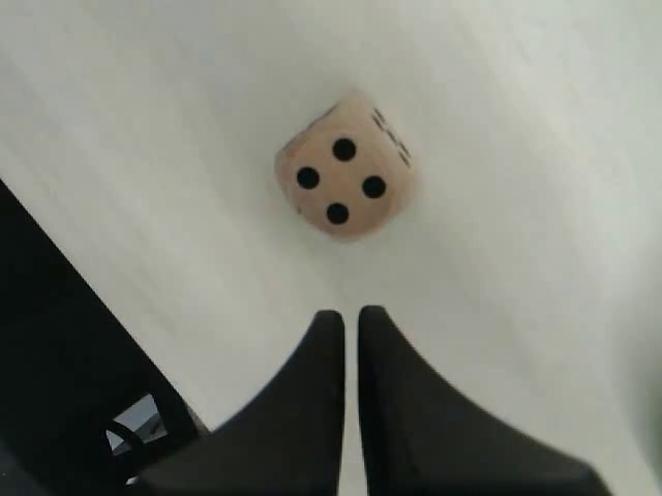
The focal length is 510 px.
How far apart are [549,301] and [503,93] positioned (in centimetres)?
6.7

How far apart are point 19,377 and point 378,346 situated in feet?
0.99

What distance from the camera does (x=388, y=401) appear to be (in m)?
0.08

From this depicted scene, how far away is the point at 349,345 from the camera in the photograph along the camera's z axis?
0.18 m

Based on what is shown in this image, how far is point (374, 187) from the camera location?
0.12m

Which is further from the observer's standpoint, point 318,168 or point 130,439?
point 130,439

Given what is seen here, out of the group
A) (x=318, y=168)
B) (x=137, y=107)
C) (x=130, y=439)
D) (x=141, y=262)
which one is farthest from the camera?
(x=130, y=439)

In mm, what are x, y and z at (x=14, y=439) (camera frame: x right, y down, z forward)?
(-189, 127, 308)

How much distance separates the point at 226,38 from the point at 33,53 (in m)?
0.06

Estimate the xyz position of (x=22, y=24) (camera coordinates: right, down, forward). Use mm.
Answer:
(-90, -60, 151)

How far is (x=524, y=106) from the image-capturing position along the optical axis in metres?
0.14

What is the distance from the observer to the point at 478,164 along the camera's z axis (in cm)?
14.7

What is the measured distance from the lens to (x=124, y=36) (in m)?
0.15

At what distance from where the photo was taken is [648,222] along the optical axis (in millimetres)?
147

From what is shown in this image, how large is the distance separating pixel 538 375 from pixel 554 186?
0.219 ft

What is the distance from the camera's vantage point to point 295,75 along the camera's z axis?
145mm

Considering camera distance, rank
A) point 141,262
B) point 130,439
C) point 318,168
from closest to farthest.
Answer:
1. point 318,168
2. point 141,262
3. point 130,439

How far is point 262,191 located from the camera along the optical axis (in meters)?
0.16

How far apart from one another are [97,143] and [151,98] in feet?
0.08

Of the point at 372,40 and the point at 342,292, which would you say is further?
the point at 342,292

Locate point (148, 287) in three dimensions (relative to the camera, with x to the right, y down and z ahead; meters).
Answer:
(-0.064, 0.021, 0.181)

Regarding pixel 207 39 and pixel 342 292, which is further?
pixel 342 292

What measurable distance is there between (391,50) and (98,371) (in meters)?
0.34
